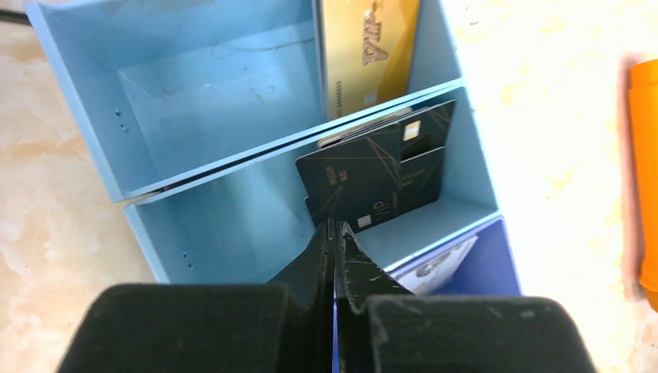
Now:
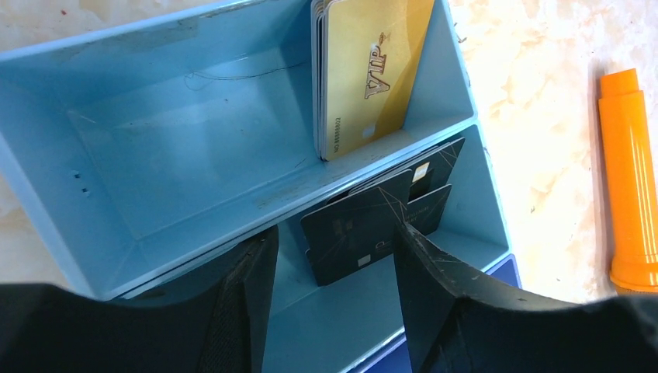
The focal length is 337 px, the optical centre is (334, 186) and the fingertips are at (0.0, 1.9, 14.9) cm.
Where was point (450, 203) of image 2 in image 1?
[447, 171]
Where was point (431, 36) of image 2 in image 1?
[424, 5]
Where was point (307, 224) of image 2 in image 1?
[302, 168]
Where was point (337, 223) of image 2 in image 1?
[330, 172]
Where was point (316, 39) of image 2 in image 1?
[315, 4]
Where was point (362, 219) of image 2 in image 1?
[356, 171]
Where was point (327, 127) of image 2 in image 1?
[329, 90]
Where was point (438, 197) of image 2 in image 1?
[433, 161]
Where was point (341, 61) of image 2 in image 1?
[337, 25]
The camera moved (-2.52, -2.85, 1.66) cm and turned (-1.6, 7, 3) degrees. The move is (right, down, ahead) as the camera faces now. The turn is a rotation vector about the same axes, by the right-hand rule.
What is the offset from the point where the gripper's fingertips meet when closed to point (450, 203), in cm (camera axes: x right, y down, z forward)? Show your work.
In image 1: (447, 171)
Lens distortion: small
Without the rotation = (447, 171) rotated by (1.6, -7, -3) degrees = (402, 158)
Parallax in x = 402 − 450 = -48 px
Pixels from centre = 402 − 334 = 68 px
Depth = (focal length × move right − pixels from centre × move ahead) ÷ parallax = (337 × (-2.52) − 68 × 1.66) ÷ (-48) = (-849.24 − 112.88) ÷ (-48) = -962.12 ÷ (-48) = 20.0 cm
Right of the camera = (x − centre x) × depth ÷ focal length = (450 − 334) × 20.0 ÷ 337 = 6.9 cm
Down from the camera = (y − centre y) × depth ÷ focal length = (203 − 186) × 20.0 ÷ 337 = 1.0 cm
Offset = (right, down, depth) − fingertips = (6.9, 1.0, 20.0) − (0.0, 1.9, 14.9) = (6.9, -0.9, 5.1) cm
Would the fingertips close on that exact spot? no
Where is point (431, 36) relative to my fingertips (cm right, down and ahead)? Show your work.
In image 1: (424, 5)
Lens distortion: small
Without the rotation = (424, 5) rotated by (1.6, -7, -3) degrees = (372, -6)
Parallax in x = 372 − 431 = -59 px
Pixels from centre = 372 − 334 = 38 px
Depth = (focal length × move right − pixels from centre × move ahead) ÷ parallax = (337 × (-2.52) − 38 × 1.66) ÷ (-59) = (-849.24 − 63.08) ÷ (-59) = -912.32 ÷ (-59) = 15.5 cm
Right of the camera = (x − centre x) × depth ÷ focal length = (431 − 334) × 15.5 ÷ 337 = 4.5 cm
Down from the camera = (y − centre y) × depth ÷ focal length = (36 − 186) × 15.5 ÷ 337 = -6.9 cm
Offset = (right, down, depth) − fingertips = (4.5, -6.9, 15.5) − (0.0, 1.9, 14.9) = (4.5, -8.8, 0.6) cm
Would the fingertips close on that exact spot? no
